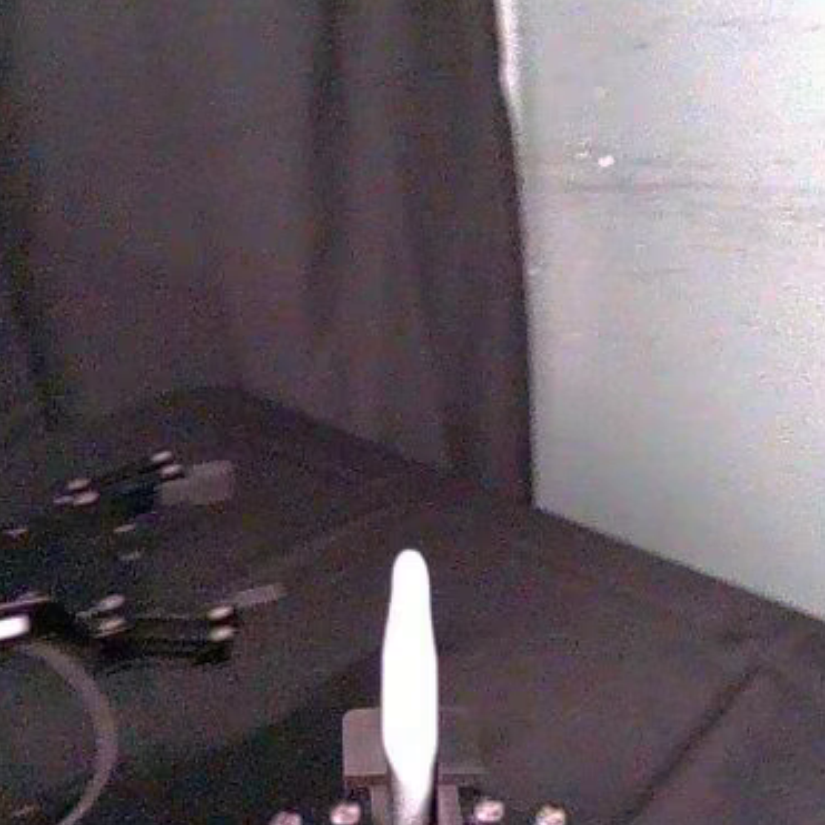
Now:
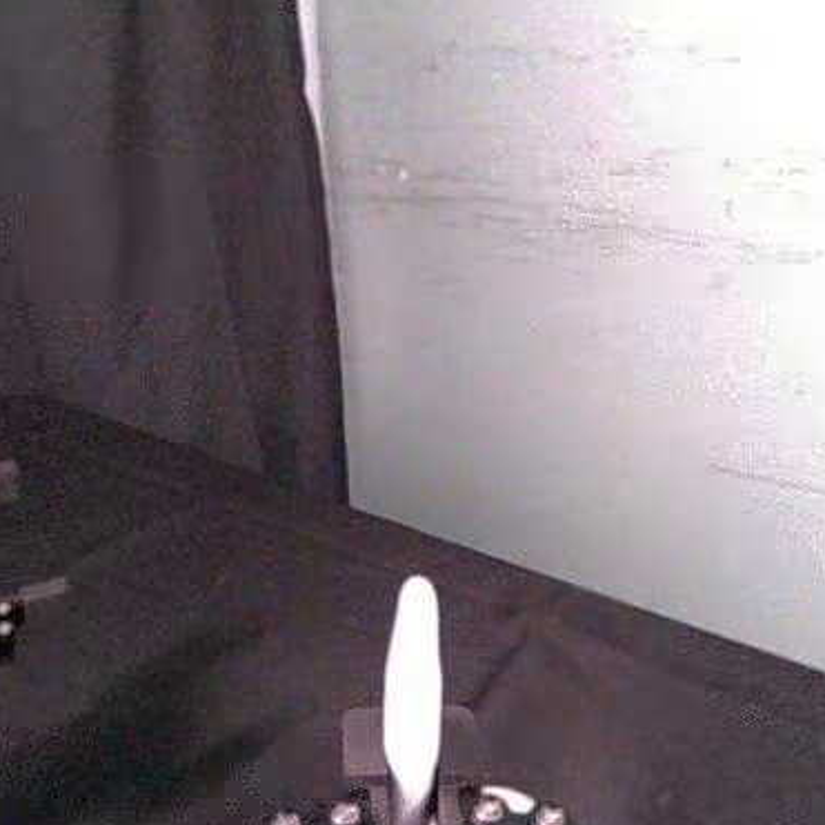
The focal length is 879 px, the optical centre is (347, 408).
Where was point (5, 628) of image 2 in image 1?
[222, 633]
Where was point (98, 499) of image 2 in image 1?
[294, 494]
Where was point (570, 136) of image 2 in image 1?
[800, 116]
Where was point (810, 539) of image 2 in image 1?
out of view
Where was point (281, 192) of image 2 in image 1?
[474, 182]
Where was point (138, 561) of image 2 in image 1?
[337, 561]
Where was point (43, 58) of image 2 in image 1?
[244, 56]
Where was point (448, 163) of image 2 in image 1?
[656, 148]
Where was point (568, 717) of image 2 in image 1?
[808, 766]
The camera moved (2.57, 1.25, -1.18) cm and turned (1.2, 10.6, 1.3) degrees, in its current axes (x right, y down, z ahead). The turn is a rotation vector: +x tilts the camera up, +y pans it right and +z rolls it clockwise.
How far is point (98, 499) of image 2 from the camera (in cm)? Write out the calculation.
Match in image 1: (294, 494)
Lens distortion: small
With the camera's turn undone = (294, 494) rotated by (-1.2, -10.6, -1.3) degrees = (129, 519)
Parallax in x = 129 − 98 = 31 px
Pixels from centre = 129 − 347 = -218 px
Depth = (focal length × move right − pixels from centre × move ahead) ÷ parallax = (879 × 2.57 − (-218) × (-1.18)) ÷ 31 = (2259.03 − 257.24) ÷ 31 = 2001.79 ÷ 31 = 64.6 cm
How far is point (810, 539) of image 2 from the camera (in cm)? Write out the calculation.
Match in image 1: out of view, so can't triangulate
Estimated depth ≈ 71.7 cm
